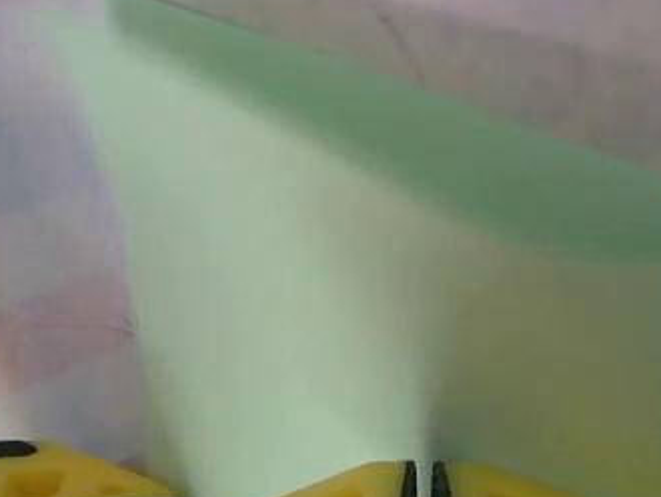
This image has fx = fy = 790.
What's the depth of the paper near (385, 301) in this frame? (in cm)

9.0 centimetres

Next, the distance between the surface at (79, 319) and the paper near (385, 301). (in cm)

9.5 centimetres

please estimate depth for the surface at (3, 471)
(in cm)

15.9 centimetres

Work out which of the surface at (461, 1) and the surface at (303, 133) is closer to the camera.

the surface at (461, 1)

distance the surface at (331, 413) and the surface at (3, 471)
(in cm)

8.4 centimetres

